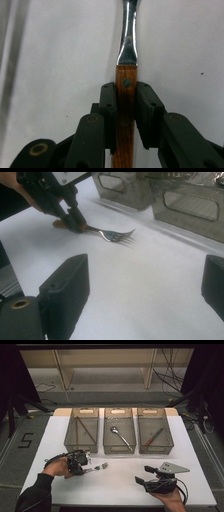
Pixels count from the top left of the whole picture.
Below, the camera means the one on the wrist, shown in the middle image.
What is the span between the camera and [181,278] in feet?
0.682

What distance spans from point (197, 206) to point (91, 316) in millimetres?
247

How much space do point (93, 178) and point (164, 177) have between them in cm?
17.8

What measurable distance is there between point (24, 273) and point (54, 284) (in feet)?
0.874

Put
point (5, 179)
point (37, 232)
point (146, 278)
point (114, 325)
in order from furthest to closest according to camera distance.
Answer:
point (37, 232), point (5, 179), point (146, 278), point (114, 325)

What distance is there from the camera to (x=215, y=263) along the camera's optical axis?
8.4 cm

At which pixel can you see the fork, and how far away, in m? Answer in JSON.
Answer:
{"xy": [115, 234], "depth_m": 0.308}

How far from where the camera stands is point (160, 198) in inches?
10.37

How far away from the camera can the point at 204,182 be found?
13.61 inches

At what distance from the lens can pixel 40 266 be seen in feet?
1.011

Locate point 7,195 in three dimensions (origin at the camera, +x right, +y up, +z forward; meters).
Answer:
(-0.624, 0.367, 1.126)

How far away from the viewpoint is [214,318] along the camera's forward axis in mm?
165

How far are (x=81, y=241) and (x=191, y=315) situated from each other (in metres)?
0.220

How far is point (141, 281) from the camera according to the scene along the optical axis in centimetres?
22.3

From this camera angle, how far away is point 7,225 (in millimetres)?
469

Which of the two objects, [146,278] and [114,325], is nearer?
[114,325]

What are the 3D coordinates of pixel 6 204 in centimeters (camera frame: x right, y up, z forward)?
(-64.7, 31.9, 115.1)

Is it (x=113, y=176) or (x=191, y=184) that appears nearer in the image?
(x=191, y=184)
